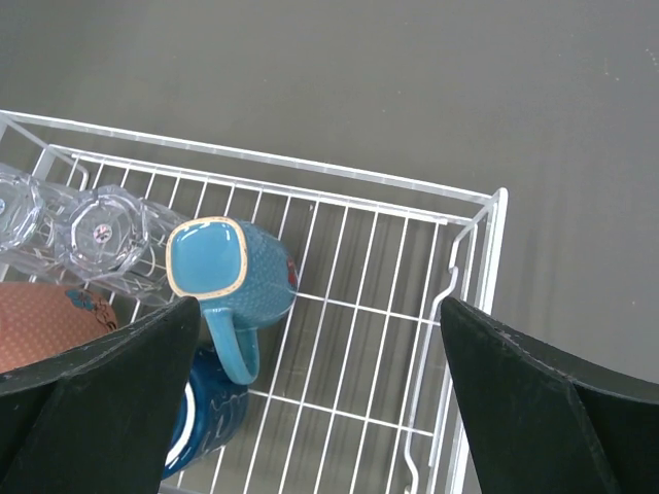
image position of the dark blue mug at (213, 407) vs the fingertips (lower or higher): lower
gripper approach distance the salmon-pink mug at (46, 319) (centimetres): 6.0
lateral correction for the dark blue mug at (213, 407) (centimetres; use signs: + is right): -7.0
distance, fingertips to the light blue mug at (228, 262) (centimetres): 10.8
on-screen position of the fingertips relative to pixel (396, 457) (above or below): above
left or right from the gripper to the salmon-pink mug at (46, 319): left
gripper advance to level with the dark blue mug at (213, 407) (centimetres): 0.8
